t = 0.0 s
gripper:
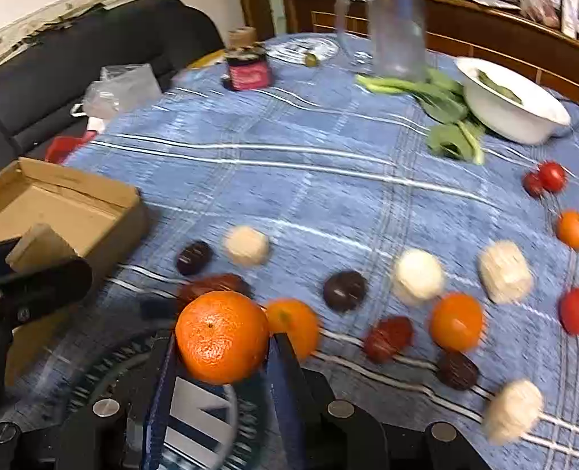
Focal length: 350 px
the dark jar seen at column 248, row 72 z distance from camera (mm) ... 425
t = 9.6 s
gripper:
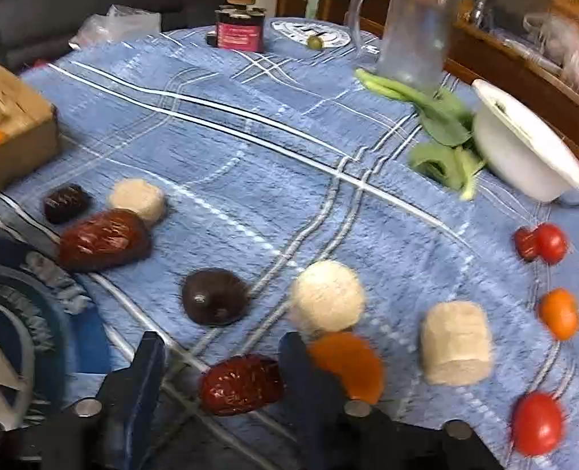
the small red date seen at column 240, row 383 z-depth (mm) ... 113
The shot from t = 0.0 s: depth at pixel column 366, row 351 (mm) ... 179
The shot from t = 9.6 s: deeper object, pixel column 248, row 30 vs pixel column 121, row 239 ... pixel column 248, row 30
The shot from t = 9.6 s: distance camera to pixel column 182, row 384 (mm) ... 122
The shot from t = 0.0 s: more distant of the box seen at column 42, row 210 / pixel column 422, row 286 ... box seen at column 42, row 210
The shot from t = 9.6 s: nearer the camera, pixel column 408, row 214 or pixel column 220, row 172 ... pixel column 408, row 214
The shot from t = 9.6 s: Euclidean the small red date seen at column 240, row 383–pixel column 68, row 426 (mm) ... 65
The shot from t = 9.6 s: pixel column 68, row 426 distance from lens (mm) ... 58
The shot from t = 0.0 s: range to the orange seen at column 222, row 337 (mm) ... 104
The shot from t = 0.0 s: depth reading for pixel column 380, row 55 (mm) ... 413
